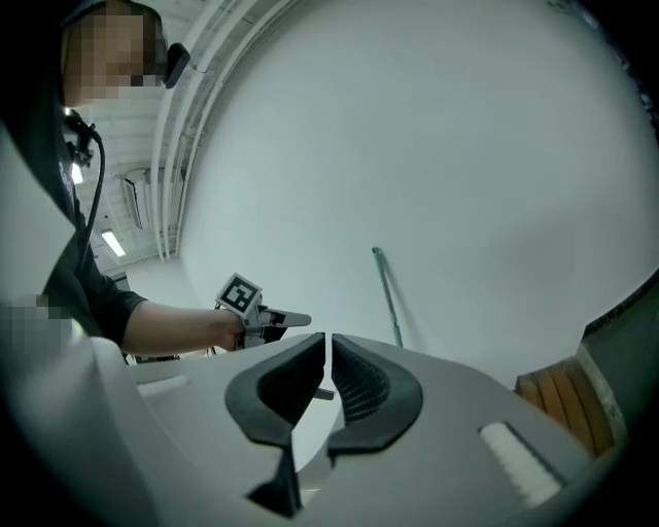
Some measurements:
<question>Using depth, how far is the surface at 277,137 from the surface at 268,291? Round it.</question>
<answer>94 centimeters</answer>
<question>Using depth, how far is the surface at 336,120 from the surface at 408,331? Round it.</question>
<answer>90 centimeters</answer>
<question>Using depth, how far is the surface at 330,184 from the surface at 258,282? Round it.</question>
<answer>84 centimeters</answer>
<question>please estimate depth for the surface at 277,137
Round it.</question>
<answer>65 centimeters</answer>
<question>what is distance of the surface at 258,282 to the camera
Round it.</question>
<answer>106 centimeters</answer>
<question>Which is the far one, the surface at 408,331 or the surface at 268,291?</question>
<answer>The surface at 268,291</answer>
